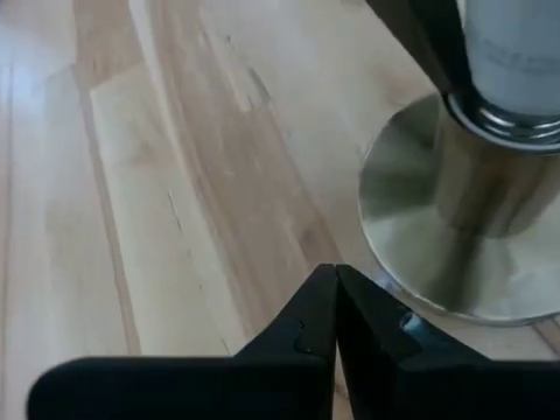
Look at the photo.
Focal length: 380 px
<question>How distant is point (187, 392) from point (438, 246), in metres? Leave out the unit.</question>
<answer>0.133</answer>
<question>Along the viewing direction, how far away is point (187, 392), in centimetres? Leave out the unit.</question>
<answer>3.5</answer>
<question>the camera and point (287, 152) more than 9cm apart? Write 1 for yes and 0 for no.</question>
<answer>1</answer>
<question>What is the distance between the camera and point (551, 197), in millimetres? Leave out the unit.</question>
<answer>109</answer>
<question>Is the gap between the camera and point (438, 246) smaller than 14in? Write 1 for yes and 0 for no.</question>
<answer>1</answer>
